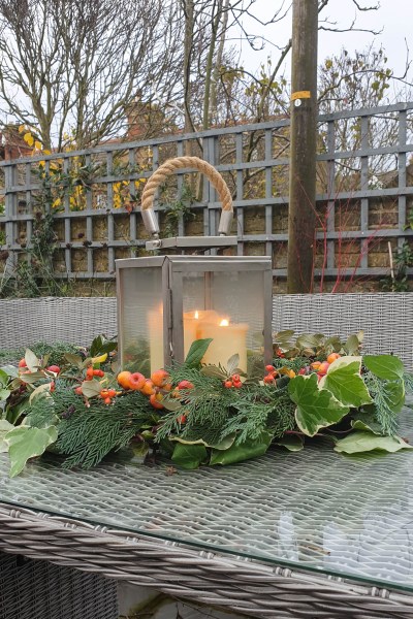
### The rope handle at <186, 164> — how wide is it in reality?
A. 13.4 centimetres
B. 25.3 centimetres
A.

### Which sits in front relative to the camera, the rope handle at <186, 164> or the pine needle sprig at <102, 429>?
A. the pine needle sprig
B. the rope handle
A.

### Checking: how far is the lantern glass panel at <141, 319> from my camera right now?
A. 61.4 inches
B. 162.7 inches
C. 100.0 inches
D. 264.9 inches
A.

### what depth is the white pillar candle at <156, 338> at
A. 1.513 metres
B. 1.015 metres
A.

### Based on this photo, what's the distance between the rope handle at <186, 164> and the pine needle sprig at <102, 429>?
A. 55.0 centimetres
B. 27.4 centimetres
A.

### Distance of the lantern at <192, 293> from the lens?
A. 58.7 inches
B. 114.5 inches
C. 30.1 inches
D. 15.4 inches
A.

